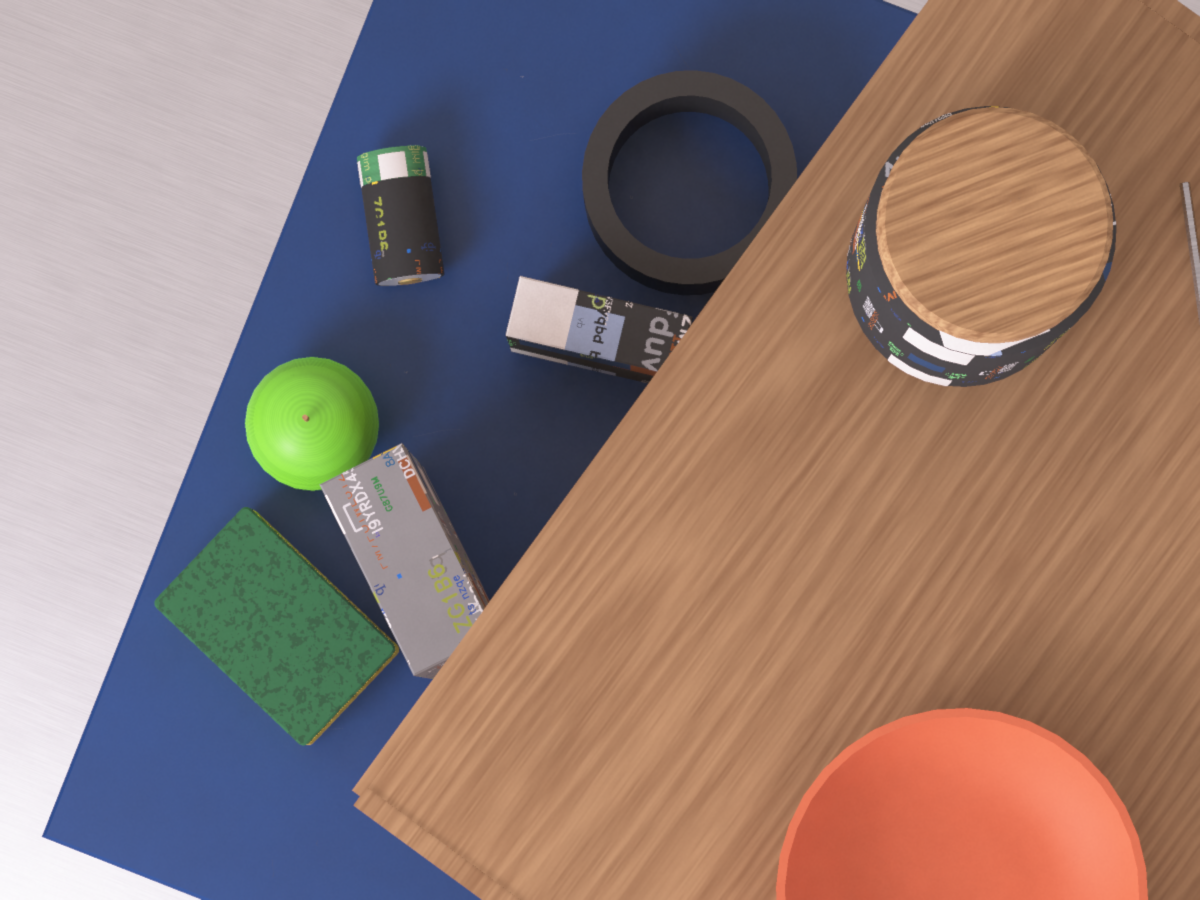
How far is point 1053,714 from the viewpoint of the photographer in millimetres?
1348

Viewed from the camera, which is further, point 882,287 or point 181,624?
point 181,624

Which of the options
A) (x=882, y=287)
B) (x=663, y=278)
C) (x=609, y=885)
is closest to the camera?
(x=882, y=287)

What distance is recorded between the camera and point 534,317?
174.3cm

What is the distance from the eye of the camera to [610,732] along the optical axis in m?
1.349

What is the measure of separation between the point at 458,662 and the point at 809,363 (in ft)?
0.533

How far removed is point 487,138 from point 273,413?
17.4cm

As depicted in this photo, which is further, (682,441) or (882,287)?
(682,441)

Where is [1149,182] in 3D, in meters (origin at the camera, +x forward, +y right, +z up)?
(1.361, 0.194, 0.095)

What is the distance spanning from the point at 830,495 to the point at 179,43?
126.2 cm

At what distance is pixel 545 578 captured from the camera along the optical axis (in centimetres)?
135.3

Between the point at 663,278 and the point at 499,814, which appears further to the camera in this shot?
the point at 663,278

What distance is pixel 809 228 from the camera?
1361 mm

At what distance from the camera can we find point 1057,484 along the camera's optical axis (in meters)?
1.354

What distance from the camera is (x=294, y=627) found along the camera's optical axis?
1779 mm

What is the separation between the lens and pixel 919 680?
53.12 inches

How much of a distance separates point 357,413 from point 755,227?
202 millimetres

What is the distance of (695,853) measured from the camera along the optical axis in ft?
4.416

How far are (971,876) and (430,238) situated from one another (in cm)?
55.9

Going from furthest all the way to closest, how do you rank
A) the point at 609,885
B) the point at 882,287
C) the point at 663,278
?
1. the point at 663,278
2. the point at 609,885
3. the point at 882,287

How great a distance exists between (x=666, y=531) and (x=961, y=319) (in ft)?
0.592

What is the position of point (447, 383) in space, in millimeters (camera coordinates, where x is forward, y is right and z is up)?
(1818, -72, 31)

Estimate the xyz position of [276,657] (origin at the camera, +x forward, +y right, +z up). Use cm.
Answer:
(177.8, -15.0, -9.6)
